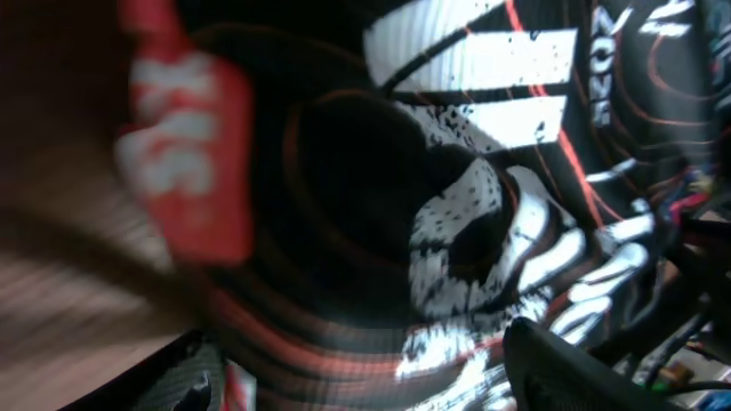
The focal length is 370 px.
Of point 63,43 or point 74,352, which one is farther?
point 74,352

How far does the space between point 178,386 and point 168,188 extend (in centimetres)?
3.8

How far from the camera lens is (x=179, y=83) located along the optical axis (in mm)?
64

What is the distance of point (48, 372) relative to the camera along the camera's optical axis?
8.1cm

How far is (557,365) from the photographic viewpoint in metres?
0.07

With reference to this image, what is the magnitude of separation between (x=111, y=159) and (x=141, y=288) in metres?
0.03

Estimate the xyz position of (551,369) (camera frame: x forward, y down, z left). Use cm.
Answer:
(7.3, 3.2, -3.6)

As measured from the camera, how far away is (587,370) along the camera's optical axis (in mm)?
65

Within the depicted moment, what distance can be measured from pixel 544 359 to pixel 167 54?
0.300 ft

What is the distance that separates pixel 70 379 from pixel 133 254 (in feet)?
0.12

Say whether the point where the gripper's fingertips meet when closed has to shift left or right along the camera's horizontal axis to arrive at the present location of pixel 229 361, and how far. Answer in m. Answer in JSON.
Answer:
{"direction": "left", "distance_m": 0.035}

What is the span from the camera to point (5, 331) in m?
0.07

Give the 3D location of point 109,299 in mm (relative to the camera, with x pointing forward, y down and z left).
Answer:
(79, 20, 56)

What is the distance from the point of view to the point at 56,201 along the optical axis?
65 millimetres

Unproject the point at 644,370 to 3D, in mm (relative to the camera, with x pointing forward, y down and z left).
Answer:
(322, 144, -243)

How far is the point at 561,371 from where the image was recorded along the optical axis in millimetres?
70

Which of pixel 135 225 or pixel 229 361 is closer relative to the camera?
pixel 135 225

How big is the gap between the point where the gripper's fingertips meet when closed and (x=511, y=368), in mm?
37

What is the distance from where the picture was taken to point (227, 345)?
9.2cm

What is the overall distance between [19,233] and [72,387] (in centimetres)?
4.4

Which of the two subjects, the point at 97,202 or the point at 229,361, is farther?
the point at 229,361

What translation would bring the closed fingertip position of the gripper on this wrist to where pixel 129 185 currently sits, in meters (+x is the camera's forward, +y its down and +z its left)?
(-0.026, -0.038, 0.044)

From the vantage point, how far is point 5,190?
0.06 m
